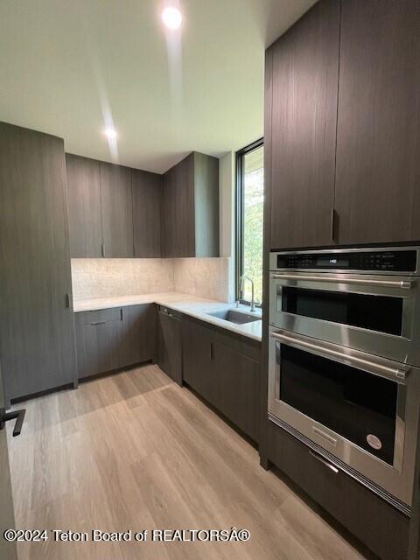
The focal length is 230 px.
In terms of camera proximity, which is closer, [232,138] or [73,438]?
[73,438]

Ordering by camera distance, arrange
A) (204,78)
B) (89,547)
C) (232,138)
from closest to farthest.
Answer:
1. (89,547)
2. (204,78)
3. (232,138)

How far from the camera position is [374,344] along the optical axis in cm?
99

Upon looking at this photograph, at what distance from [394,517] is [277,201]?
155 cm

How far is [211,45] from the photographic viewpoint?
4.35 ft

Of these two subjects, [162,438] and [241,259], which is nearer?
[162,438]

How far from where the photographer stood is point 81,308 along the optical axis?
266 centimetres

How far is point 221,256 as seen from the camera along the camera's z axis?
9.46ft

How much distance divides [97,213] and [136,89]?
158 cm

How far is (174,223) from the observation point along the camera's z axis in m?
3.06

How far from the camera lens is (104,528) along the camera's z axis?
48.9 inches

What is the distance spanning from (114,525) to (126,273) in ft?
8.98

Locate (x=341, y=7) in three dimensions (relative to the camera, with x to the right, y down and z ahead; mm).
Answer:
(580, -1200, 1019)

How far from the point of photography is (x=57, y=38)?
128cm

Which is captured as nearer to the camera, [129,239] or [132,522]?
[132,522]

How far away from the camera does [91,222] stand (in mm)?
2828

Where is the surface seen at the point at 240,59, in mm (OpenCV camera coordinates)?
(186, -1358, 1428)

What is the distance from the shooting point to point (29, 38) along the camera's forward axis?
50.1 inches

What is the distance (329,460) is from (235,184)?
257 cm

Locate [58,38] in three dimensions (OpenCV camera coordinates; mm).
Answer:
(-837, -1329, 1275)

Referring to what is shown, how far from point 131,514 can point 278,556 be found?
31.4 inches

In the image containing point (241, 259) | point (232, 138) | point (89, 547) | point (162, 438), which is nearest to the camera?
point (89, 547)

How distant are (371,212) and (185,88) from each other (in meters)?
1.53
